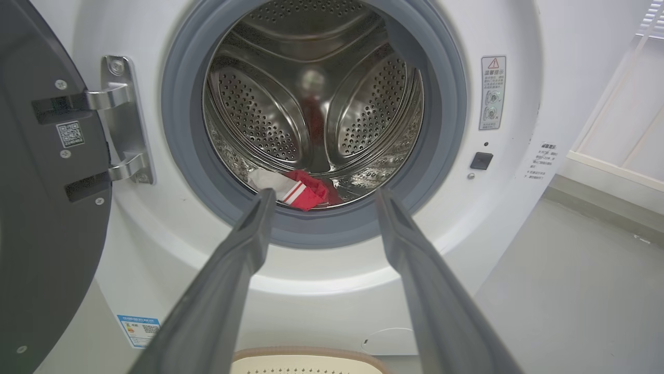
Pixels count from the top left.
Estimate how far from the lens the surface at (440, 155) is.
Maybe 0.314 metres.
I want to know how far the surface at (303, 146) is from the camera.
Close to 0.711 metres.
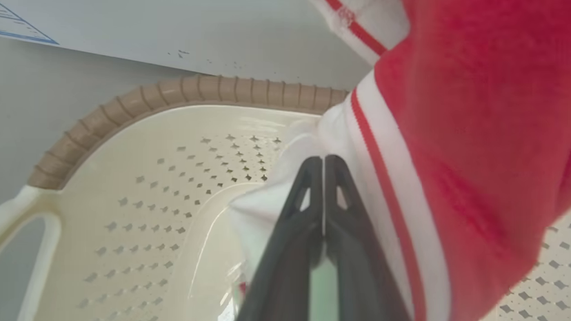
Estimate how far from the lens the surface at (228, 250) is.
Maybe 0.285 metres.
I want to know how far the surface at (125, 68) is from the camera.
Close to 0.332 metres.
